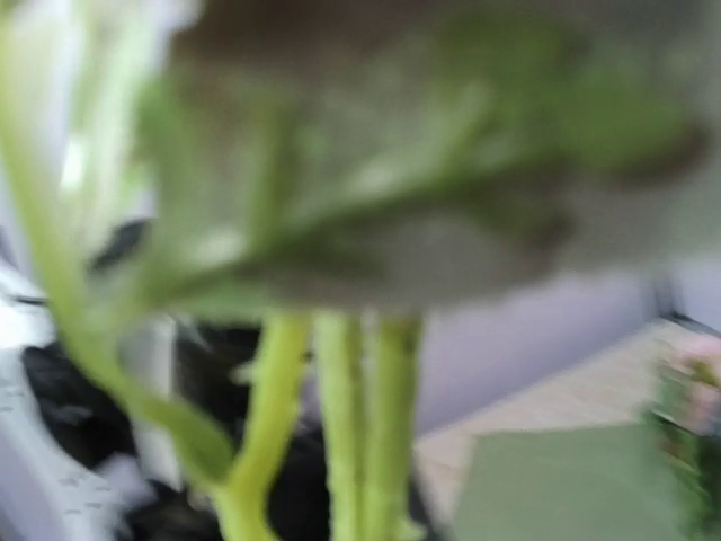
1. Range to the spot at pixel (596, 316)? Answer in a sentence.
Its depth is about 32.8 inches.
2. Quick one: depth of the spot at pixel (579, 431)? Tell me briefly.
Roughly 25.0 inches.
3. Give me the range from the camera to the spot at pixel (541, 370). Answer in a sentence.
I'd say 32.4 inches.
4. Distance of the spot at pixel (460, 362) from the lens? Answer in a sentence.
That's 30.9 inches.
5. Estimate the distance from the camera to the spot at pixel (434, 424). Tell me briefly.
Roughly 31.2 inches.
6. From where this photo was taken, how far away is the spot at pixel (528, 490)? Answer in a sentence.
That's 22.7 inches.
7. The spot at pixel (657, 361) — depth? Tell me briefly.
27.5 inches or so.
